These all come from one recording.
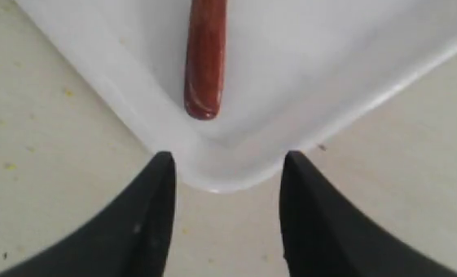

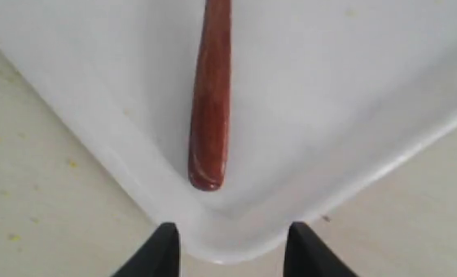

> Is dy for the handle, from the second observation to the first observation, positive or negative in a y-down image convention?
negative
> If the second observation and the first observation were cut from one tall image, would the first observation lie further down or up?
down
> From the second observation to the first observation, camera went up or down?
down
